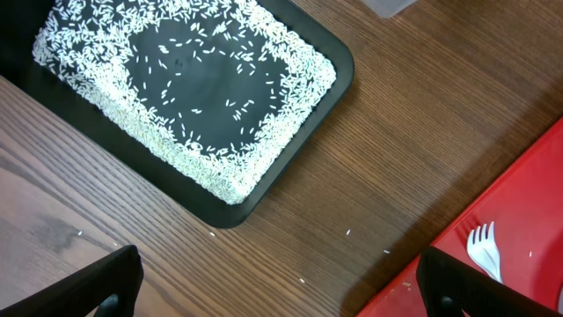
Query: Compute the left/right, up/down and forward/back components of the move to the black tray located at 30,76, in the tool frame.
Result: In the tool frame, the offset from the fingertips to the black tray located at 30,76 is 23.5 centimetres to the left, 2.6 centimetres up and 20.0 centimetres forward.
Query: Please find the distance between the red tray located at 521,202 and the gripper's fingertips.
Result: Around 28.3 centimetres to the red tray located at 521,202.
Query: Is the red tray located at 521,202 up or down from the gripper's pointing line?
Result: In the gripper's frame, pointing straight at the red tray located at 521,202 requires the gripper to move down.
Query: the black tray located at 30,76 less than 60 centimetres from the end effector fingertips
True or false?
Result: true
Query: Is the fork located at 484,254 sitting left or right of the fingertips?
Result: Pretty sure it's right.
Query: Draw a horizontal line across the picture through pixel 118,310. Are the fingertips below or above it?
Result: The fingertips appear above pixel 118,310 in the picture.
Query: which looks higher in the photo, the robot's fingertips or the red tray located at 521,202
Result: In the photo, the red tray located at 521,202 appears higher than the robot's fingertips.
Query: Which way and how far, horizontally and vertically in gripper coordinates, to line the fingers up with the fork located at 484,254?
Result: In gripper coordinates, pointing the fingers straight at the fork located at 484,254 calls for a shift of 19.7 centimetres to the right and 13.1 centimetres down.
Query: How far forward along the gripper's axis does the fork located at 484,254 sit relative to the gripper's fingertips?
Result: It's 13.6 centimetres.
